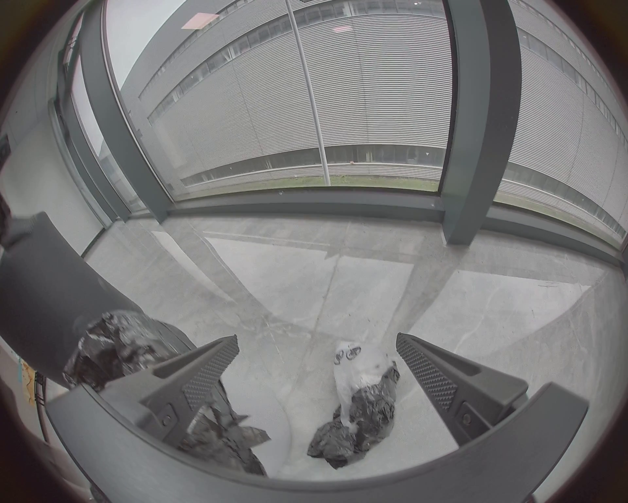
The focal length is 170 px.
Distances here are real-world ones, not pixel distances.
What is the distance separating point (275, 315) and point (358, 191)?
1.270ft

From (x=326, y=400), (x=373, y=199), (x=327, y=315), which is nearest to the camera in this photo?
(x=326, y=400)

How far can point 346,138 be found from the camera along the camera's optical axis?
1.254 feet

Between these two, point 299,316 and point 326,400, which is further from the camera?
point 299,316

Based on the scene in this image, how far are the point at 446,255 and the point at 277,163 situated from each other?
20.69 inches

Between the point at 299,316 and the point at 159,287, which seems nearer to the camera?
the point at 299,316

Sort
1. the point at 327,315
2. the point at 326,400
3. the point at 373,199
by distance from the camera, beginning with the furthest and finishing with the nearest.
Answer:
1. the point at 373,199
2. the point at 327,315
3. the point at 326,400

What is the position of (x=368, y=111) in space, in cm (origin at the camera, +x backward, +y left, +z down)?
(-31.5, -13.0, -32.9)

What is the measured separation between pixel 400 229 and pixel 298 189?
33.7 centimetres

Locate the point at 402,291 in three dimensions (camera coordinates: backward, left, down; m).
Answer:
(-0.281, -0.162, 0.072)

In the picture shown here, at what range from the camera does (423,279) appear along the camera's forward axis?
28.4 centimetres

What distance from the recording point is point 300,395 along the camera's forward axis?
210 millimetres

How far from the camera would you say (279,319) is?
0.304 meters

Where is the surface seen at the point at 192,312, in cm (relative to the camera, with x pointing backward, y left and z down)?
(-35.0, 29.7, 15.0)

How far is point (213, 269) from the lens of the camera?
0.438m

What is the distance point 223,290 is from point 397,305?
380 mm

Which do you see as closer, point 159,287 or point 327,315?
point 327,315

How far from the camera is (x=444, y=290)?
0.843ft

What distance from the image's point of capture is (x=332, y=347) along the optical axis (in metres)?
0.250

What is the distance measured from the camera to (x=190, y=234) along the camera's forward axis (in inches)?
24.12

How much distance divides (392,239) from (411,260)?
70 millimetres

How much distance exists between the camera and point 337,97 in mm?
313

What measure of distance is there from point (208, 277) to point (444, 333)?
54.6cm
